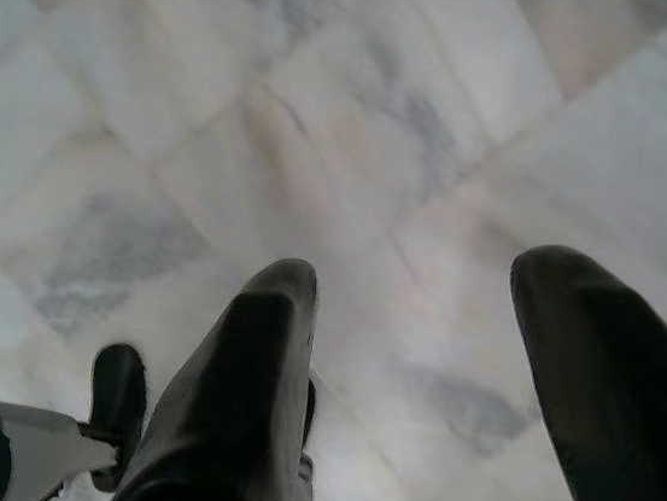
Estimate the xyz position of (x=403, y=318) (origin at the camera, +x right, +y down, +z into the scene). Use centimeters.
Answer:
(9.2, 8.9, 64.1)

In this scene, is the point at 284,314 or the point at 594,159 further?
the point at 594,159

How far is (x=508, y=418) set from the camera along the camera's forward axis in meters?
0.627

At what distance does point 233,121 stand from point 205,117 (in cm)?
3.9

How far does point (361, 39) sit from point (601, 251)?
0.424 metres

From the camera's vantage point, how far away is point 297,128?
2.170ft

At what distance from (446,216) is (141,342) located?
44.5 centimetres

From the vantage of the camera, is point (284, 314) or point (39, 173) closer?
point (284, 314)

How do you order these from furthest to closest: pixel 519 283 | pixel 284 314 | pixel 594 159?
pixel 594 159 → pixel 519 283 → pixel 284 314

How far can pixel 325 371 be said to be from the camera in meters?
0.653

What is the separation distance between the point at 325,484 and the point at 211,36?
62.2 centimetres

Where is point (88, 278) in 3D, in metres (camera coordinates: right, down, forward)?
(-0.335, 0.038, 0.677)

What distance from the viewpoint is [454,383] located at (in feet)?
2.079

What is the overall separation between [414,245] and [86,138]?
472mm

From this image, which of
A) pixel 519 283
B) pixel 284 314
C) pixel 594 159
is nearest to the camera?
pixel 284 314

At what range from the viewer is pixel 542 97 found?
0.641 metres

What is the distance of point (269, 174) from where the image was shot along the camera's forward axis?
0.661m

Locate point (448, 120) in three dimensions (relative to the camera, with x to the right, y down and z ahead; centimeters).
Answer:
(15.2, -17.3, 64.8)

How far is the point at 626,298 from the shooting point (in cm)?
7.2

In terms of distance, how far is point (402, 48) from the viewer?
2.152 feet

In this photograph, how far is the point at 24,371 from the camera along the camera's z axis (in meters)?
0.685

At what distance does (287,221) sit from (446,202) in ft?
0.698
